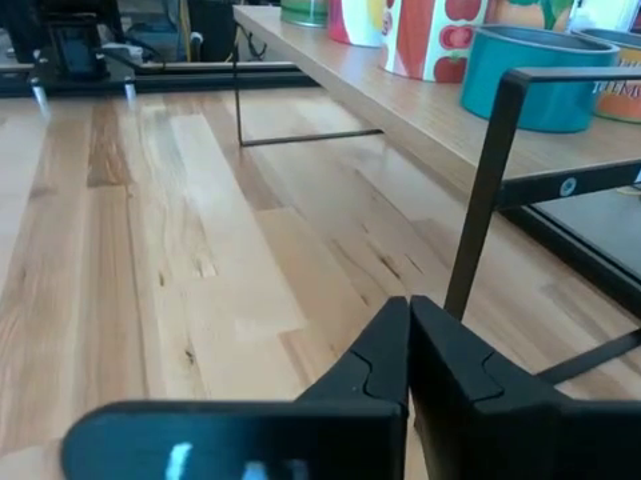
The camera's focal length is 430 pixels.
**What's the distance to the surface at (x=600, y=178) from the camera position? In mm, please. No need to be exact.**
About 150 millimetres

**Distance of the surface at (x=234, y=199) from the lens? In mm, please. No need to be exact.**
About 415 millimetres

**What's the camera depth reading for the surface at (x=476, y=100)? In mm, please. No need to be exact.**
About 188 millimetres

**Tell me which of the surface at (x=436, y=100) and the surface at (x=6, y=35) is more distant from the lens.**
The surface at (x=6, y=35)

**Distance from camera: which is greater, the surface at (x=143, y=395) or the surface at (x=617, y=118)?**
The surface at (x=143, y=395)

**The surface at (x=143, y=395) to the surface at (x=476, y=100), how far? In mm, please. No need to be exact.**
About 227 millimetres

